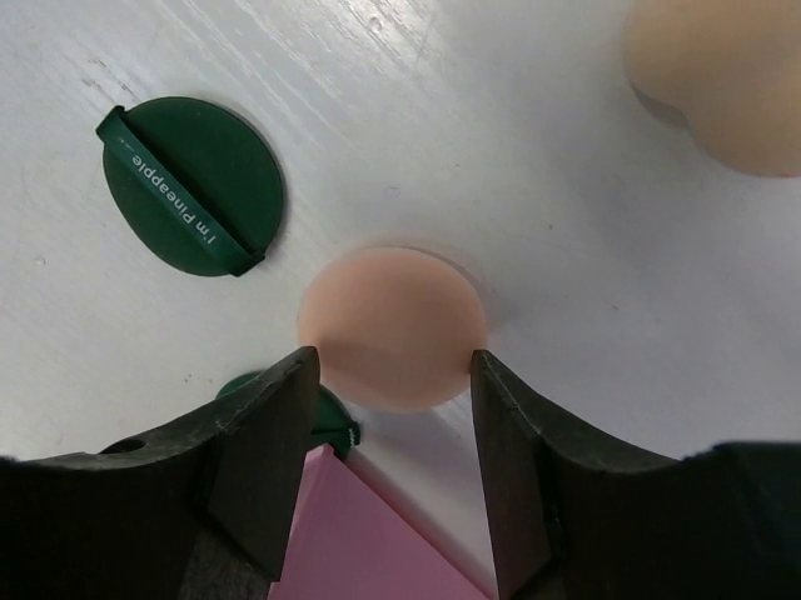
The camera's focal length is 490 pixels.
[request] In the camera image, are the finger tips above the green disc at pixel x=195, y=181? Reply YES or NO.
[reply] NO.
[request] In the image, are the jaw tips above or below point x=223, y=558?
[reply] The jaw tips appear above point x=223, y=558 in the image.
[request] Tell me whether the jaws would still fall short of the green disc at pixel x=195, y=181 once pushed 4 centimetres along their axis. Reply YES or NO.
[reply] NO
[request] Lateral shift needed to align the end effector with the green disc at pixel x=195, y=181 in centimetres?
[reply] Probably 5.4 centimetres left.
